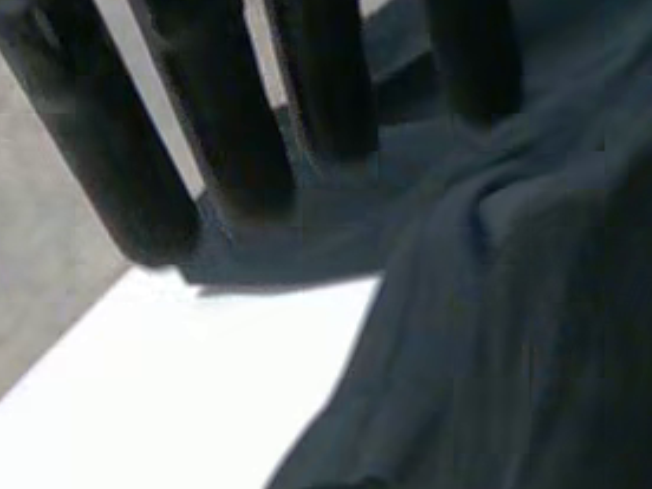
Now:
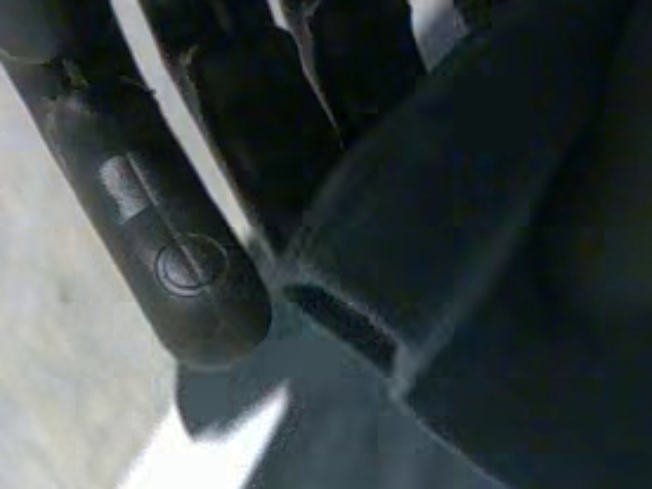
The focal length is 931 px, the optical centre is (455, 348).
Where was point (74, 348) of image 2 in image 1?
out of view
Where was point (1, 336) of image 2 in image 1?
out of view
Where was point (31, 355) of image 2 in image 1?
out of view
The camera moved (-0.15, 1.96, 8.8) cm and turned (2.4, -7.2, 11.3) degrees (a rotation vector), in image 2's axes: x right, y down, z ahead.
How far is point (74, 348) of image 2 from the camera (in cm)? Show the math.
Match in image 1: out of view, so can't triangulate
Depth by eye ≈ 60.3 cm
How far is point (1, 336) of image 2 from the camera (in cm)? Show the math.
Match in image 1: out of view, so can't triangulate
Depth by eye ≈ 58.5 cm
